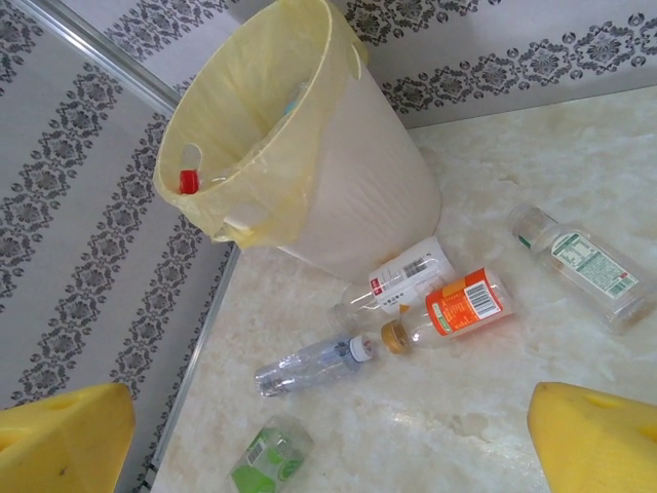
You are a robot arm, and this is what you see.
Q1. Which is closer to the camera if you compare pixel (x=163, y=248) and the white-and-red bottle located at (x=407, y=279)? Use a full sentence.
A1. Weighing pixel (x=163, y=248) against the white-and-red bottle located at (x=407, y=279) for camera distance, the nearer is the white-and-red bottle located at (x=407, y=279).

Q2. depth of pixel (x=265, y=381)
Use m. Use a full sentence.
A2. Relative to the camera, pixel (x=265, y=381) sits at a depth of 0.570 m.

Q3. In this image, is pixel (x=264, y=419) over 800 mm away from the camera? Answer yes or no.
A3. no

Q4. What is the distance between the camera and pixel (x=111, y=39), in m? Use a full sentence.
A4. Pixel (x=111, y=39) lies at roughly 0.682 m from the camera.

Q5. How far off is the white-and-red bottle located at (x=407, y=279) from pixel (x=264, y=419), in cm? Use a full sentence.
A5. The Euclidean distance from pixel (x=264, y=419) to the white-and-red bottle located at (x=407, y=279) measures 31.9 cm.

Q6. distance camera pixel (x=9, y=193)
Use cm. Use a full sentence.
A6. From where the picture was taken, pixel (x=9, y=193) is about 61.5 cm away.

